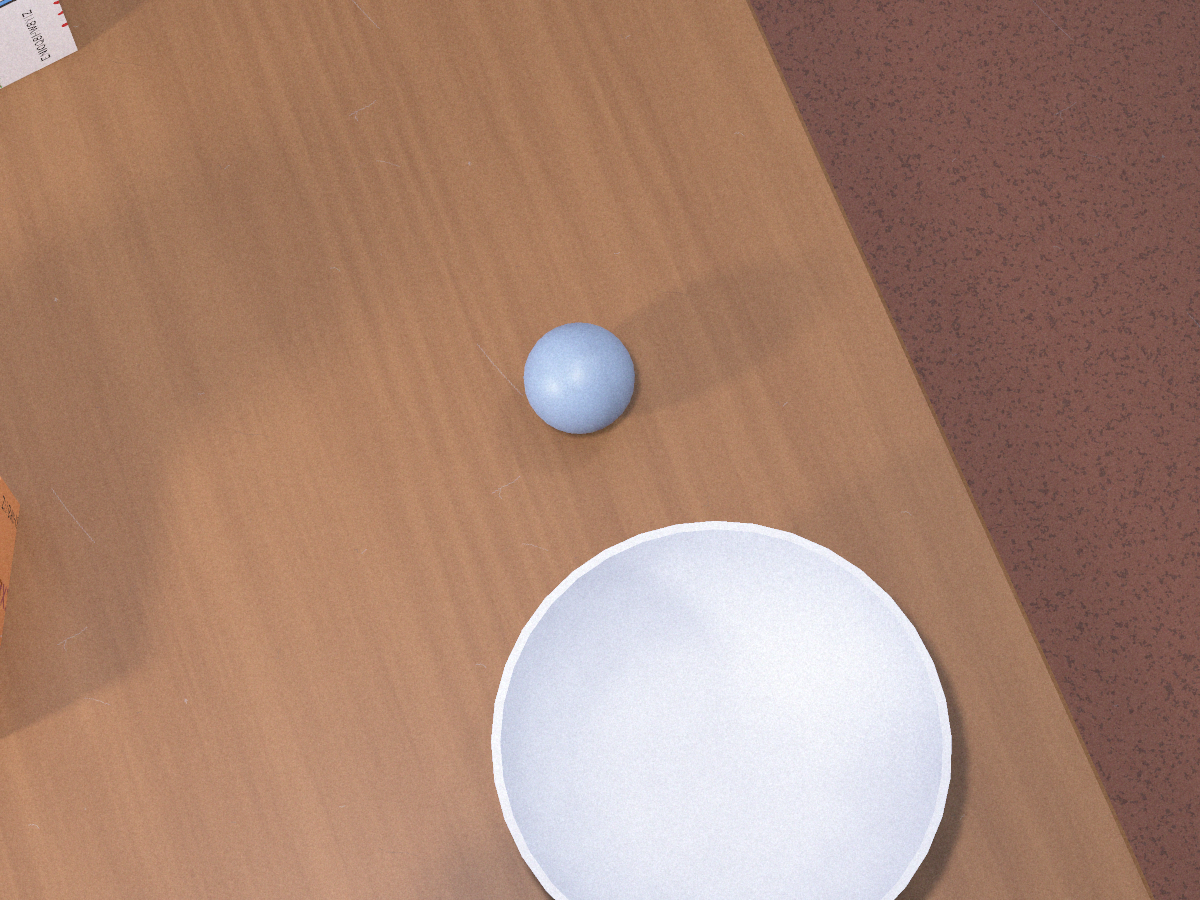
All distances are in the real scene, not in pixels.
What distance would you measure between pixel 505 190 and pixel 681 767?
0.23 m

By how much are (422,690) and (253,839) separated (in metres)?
0.08

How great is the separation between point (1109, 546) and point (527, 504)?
974 millimetres

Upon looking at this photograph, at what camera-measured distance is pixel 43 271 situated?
2.917 ft

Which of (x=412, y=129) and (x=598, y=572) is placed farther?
(x=412, y=129)

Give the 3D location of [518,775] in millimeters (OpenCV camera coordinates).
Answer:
(-27, 108, 794)

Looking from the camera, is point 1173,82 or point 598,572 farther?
point 1173,82

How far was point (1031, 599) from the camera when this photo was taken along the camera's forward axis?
5.685ft

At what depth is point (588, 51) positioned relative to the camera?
92.3 centimetres

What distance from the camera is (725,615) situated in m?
0.83

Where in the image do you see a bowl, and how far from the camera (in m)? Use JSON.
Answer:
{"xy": [721, 725], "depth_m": 0.829}

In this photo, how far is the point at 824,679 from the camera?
0.83m

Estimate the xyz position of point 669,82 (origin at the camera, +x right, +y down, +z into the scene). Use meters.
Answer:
(0.027, -0.141, 0.919)

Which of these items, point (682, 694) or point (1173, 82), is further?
point (1173, 82)

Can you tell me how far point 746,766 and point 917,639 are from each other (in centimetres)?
7.6

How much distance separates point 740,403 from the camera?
87.4cm

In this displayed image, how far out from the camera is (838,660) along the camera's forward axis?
0.83 m

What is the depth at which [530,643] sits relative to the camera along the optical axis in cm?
80.2
